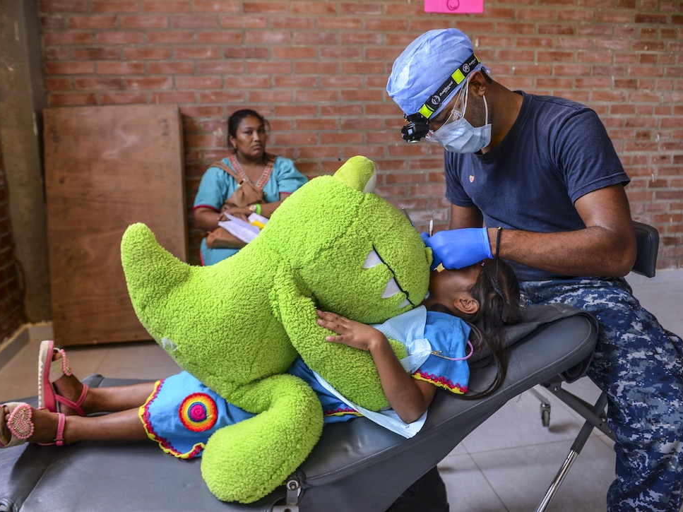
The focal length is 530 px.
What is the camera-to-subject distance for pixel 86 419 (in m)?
1.30

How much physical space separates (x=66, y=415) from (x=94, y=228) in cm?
180

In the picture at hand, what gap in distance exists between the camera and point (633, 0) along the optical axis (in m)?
3.37

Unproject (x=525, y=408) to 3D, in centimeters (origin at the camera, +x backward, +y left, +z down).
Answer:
(-231, -80, 66)

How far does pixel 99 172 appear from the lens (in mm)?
2909

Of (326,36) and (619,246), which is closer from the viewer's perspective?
(619,246)

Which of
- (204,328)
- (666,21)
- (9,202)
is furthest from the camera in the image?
(666,21)

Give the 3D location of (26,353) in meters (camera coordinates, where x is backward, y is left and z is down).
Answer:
(-2.86, 1.70, 0.53)

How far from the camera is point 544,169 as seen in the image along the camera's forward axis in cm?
150

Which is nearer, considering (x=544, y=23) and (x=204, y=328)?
(x=204, y=328)

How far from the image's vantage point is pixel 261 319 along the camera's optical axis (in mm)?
1089

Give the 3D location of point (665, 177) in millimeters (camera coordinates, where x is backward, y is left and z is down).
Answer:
(-3668, -2213, -535)

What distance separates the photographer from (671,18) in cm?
346

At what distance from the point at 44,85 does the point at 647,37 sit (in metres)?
3.67

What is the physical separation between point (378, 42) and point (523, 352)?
94.9 inches

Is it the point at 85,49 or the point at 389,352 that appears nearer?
the point at 389,352

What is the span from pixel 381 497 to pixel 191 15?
8.94 feet

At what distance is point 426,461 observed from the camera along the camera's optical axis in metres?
1.16

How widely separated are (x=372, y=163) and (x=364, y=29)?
2.20 m

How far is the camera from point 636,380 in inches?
50.5

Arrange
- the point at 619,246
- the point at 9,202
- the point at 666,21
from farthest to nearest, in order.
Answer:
1. the point at 666,21
2. the point at 9,202
3. the point at 619,246

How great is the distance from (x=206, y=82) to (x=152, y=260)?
223cm

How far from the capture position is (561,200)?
152 cm
